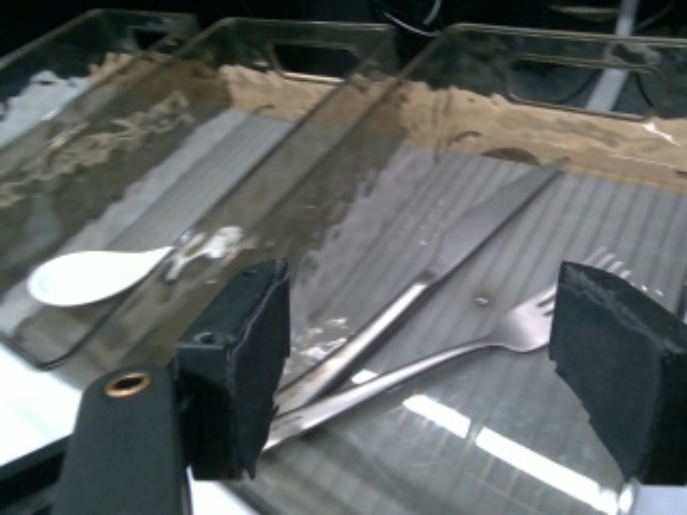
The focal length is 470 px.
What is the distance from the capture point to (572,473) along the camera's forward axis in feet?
0.561

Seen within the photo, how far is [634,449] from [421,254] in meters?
0.196

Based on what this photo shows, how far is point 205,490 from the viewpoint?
0.681 feet

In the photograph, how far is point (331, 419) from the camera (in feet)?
0.695

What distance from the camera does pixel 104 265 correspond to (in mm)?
299

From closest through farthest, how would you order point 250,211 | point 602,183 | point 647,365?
1. point 647,365
2. point 250,211
3. point 602,183

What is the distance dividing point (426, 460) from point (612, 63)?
0.715 ft

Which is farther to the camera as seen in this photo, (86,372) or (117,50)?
(117,50)

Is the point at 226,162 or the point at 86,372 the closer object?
the point at 86,372

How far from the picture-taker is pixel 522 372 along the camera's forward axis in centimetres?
20.2

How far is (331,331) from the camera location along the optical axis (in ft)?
0.797

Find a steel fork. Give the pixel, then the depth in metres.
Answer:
(479, 344), 0.216 metres

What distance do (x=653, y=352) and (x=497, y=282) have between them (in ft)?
0.577

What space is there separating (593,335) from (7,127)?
50.4 centimetres

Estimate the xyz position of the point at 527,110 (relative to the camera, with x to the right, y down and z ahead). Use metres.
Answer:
(0.115, -0.092, 0.285)

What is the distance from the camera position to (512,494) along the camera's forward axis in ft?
0.566

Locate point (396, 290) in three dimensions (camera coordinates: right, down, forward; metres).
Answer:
(0.029, 0.018, 0.250)

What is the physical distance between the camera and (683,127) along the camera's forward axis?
0.235 meters
